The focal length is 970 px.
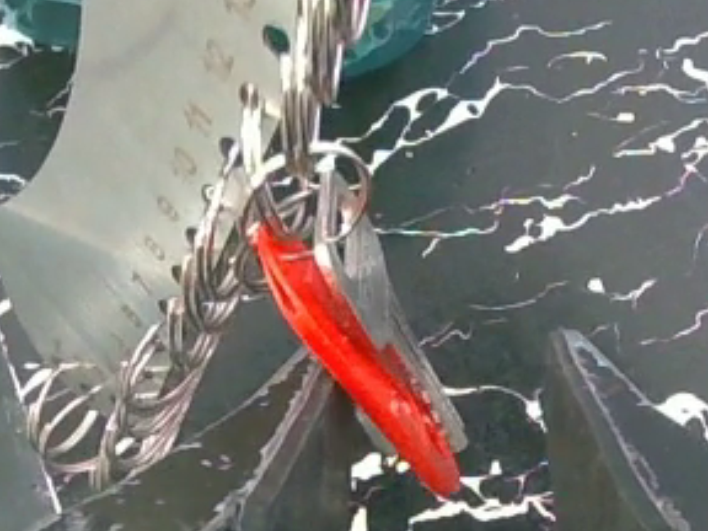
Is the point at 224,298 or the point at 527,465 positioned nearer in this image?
the point at 224,298

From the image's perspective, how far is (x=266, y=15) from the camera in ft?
0.348

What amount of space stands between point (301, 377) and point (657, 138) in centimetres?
30.7

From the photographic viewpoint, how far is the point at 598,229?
36.5 cm

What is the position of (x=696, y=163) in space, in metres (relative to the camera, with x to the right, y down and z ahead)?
(0.142, -0.042, 0.386)

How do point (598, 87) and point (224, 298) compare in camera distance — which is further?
point (598, 87)

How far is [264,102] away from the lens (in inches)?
4.49

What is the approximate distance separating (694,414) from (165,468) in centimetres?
26.4

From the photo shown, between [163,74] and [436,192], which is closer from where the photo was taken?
[163,74]

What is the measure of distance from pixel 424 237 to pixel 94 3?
0.244m

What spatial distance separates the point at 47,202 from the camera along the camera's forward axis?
16.2 cm

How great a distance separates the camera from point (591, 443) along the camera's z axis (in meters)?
0.097

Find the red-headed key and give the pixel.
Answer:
(365, 340)

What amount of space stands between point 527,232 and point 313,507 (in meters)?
0.269

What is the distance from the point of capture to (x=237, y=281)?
136mm

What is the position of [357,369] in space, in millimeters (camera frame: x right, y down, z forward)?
(1, 14, 133)

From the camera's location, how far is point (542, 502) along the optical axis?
303 mm

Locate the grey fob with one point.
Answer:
(367, 286)

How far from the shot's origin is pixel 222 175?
0.413ft
